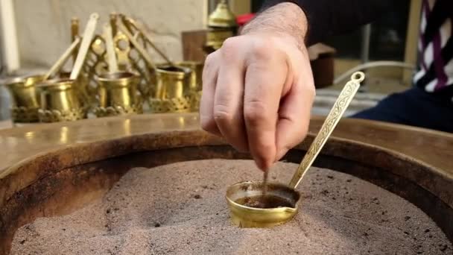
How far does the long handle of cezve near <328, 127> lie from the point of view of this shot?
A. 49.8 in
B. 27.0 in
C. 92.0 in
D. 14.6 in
B.
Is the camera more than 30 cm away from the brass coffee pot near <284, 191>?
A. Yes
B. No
A.
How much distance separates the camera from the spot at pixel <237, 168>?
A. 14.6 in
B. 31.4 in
B.
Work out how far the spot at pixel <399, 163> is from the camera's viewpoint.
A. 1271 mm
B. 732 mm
B.
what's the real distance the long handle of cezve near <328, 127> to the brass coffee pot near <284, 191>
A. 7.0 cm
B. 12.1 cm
A.
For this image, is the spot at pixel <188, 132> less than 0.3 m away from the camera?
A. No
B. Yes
A.
